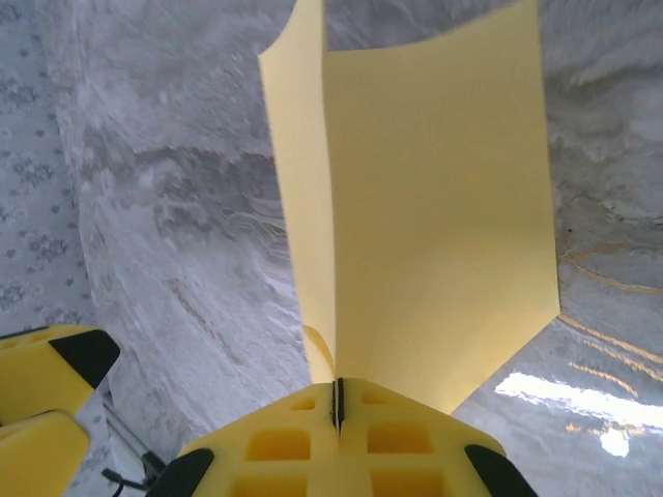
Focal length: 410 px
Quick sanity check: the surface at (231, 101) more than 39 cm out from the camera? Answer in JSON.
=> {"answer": false}
